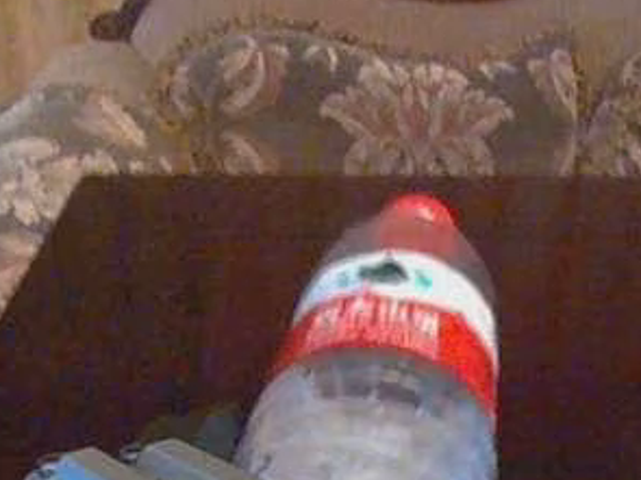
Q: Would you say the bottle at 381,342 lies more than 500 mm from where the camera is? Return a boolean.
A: false
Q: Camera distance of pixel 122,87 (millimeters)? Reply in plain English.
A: The distance from the camera to pixel 122,87 is 1341 mm.
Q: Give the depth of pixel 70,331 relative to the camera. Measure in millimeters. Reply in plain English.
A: From the viewpoint of this photo, pixel 70,331 is 343 mm away.
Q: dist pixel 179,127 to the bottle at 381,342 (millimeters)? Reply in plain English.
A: The bottle at 381,342 lies at a distance from pixel 179,127 of about 1159 mm.
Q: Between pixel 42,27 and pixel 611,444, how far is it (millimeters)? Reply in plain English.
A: Straight-line distance, pixel 611,444 to pixel 42,27: 2086 mm.
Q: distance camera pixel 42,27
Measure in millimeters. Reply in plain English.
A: The distance from the camera to pixel 42,27 is 2121 mm.
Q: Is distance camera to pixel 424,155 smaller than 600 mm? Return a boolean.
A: false
